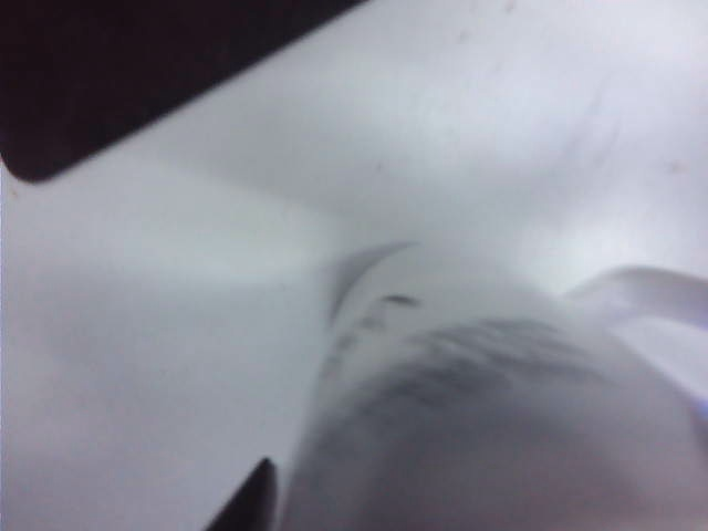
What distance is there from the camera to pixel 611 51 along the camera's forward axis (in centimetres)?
16.6

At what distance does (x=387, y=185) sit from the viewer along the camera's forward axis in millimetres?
166

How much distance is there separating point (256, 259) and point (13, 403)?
0.092m

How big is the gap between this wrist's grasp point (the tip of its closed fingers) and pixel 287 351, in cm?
7.5

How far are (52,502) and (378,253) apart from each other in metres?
0.136

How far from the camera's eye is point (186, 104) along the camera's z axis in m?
0.160

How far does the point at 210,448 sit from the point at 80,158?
0.103 metres

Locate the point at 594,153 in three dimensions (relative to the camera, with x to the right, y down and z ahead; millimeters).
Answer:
(77, -38, 168)

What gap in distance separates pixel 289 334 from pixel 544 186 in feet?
0.324

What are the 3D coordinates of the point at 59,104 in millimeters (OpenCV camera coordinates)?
(-95, -51, 157)

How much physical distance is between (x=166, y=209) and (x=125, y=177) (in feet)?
0.053

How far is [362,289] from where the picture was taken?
6.54 inches

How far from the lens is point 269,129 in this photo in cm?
16.2

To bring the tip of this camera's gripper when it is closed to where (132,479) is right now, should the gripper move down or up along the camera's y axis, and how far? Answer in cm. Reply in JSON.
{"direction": "down", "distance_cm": 3.3}

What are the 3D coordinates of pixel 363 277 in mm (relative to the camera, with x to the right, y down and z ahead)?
(0, 3, 167)

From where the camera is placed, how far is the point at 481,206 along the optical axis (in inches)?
6.60

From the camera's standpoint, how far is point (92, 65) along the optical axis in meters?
0.157

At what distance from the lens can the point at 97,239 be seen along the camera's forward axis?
162 mm

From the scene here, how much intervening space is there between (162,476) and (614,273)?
16.7cm

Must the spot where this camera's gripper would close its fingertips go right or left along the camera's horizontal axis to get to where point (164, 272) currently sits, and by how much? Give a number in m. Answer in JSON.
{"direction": "left", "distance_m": 0.055}

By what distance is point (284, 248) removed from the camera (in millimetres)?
165

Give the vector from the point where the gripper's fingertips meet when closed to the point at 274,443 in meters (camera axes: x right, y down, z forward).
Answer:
(-0.021, 0.021, 0.075)
